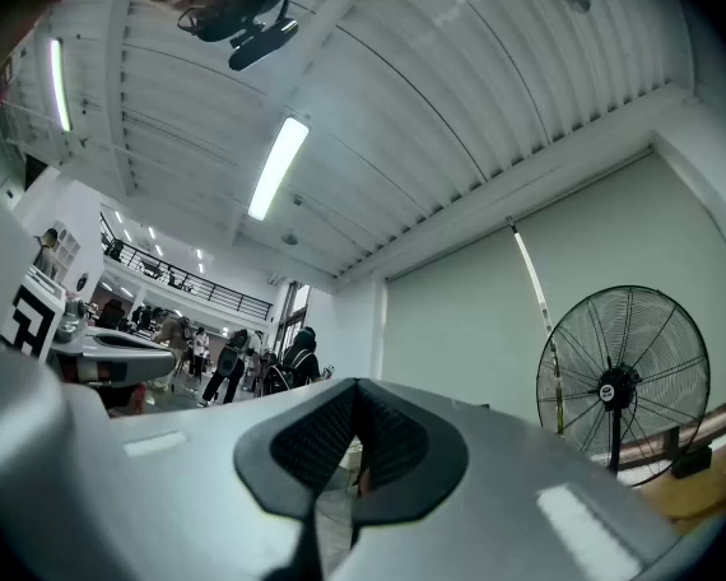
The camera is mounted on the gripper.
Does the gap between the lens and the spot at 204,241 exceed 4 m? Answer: nope
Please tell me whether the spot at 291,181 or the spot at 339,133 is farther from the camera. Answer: spot at 291,181
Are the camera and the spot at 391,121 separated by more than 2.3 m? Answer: nope
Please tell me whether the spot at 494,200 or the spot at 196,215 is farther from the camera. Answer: spot at 196,215
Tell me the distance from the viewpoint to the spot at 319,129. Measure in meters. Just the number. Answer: 1.31
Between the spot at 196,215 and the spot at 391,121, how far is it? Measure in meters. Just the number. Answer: 2.95
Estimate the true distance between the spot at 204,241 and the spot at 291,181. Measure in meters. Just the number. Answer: 1.81
